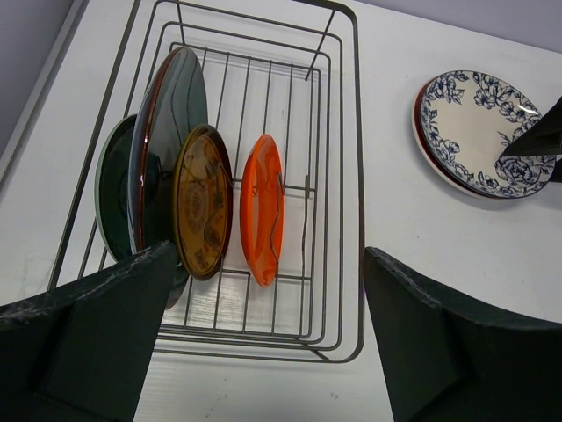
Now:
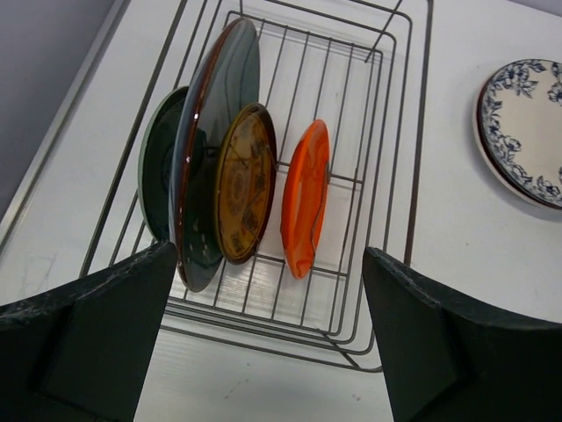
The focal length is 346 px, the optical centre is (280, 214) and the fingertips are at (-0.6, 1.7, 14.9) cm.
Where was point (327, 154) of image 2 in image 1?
[279, 167]
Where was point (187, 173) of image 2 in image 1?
[143, 192]
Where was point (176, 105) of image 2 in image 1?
[126, 132]
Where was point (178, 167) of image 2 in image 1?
[134, 186]
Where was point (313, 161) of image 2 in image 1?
[265, 175]
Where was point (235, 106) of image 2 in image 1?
[185, 130]
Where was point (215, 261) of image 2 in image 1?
[181, 281]
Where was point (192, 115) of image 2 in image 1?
[143, 136]
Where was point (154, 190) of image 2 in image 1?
[113, 217]
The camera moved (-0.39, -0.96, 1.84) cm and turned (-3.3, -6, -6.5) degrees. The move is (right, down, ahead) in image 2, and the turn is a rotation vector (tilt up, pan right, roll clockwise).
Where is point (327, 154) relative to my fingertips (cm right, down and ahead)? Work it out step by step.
Same point in image 1: (279, 167)
Lens distortion: small
Corrected for the turn = (279, 167) rotated by (3.3, 6, 6.5) degrees = (322, 148)
Disparity in y = 148 - 154 = -6 px, too small to triangulate
Estimated depth ≈ 34.0 cm
Right of the camera = (x - centre x) × depth / focal length = (327 - 280) × 34.0 / 346 = 4.6 cm
Down from the camera = (y - centre y) × depth / focal length = (154 - 214) × 34.0 / 346 = -5.9 cm
Offset = (right, down, depth) - fingertips = (4.6, -5.9, 34.0) - (-0.6, 1.7, 14.9) = (5.2, -7.6, 19.1) cm
Would closing now pinch that exact spot? no
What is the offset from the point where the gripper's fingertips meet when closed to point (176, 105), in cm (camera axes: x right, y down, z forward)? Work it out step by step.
Same point in image 1: (126, 132)
Lens distortion: small
Corrected for the turn = (126, 132) rotated by (3.3, 6, 6.5) degrees = (176, 100)
Disparity in y = 100 - 105 = -5 px, too small to triangulate
Estimated depth ≈ 28.8 cm
Right of the camera = (x - centre x) × depth / focal length = (176 - 280) × 28.8 / 346 = -8.7 cm
Down from the camera = (y - centre y) × depth / focal length = (105 - 214) × 28.8 / 346 = -9.1 cm
Offset = (right, down, depth) - fingertips = (-8.7, -9.1, 28.8) - (-0.6, 1.7, 14.9) = (-8.1, -10.8, 13.9) cm
Would closing now pinch that exact spot? no
